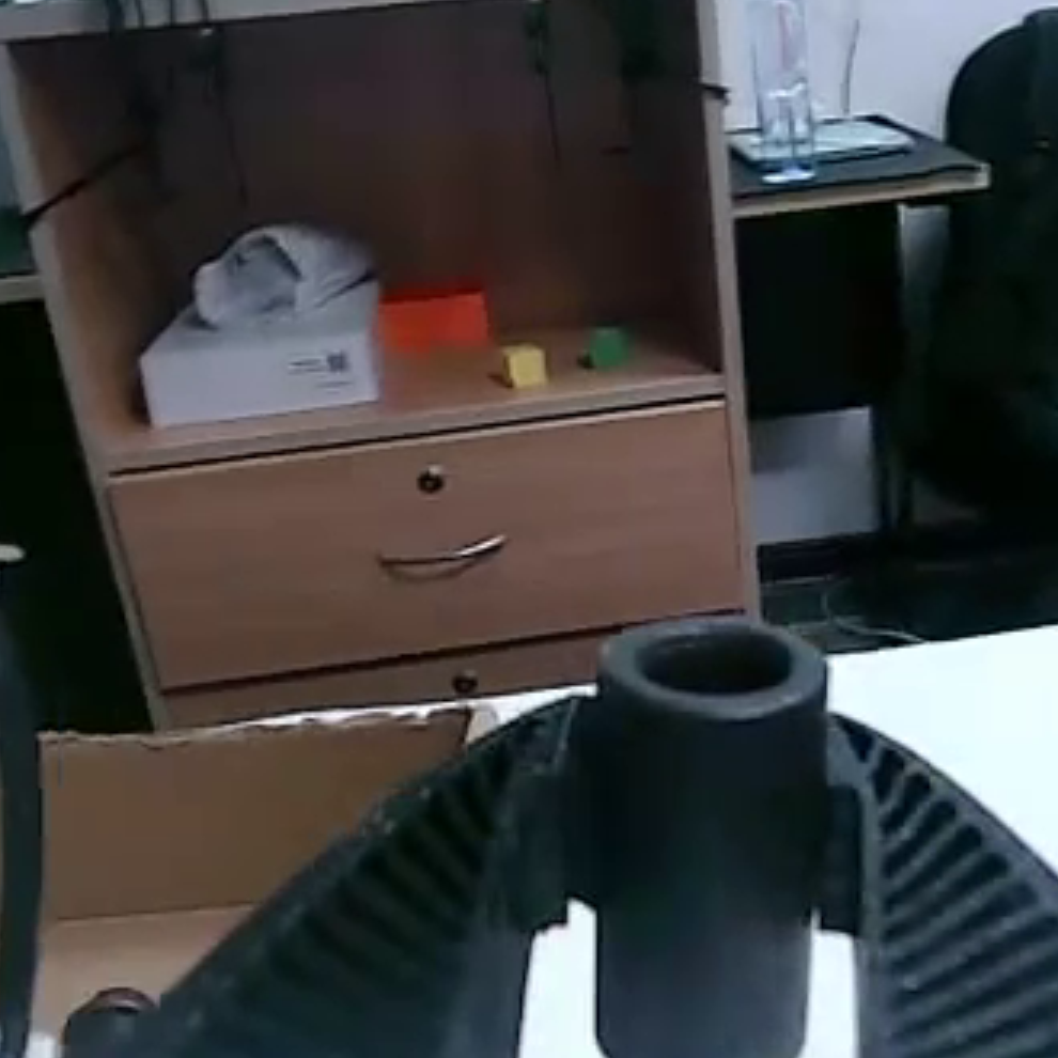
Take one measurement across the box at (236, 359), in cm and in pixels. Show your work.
True span ≈ 15.3 cm
Edges: (144, 371), (373, 342)
Apparent span = √((373 - 144)² + (371 - 342)²) = 231 px
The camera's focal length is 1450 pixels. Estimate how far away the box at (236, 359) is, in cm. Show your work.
Depth = focal length × true span / apparent span = 1450 × 15.3 / 231 = 96.0 cm
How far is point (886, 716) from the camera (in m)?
0.394
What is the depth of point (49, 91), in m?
0.917
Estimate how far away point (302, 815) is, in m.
0.336
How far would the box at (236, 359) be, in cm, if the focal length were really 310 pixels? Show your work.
Depth = focal length × true span / apparent span = 310 × 15.3 / 231 = 20.5 cm
